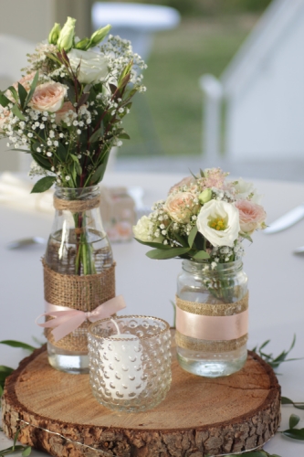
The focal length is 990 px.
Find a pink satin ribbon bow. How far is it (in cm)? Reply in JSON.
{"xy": [77, 316], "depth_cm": 104.1}
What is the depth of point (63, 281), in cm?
104.2
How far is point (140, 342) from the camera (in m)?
0.96
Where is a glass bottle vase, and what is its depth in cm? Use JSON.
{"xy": [76, 270], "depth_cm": 105.3}
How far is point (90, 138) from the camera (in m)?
1.00
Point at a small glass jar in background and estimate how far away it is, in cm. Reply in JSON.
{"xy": [212, 318], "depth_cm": 101.7}
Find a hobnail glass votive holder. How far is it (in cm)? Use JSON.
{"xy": [130, 362], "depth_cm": 96.0}
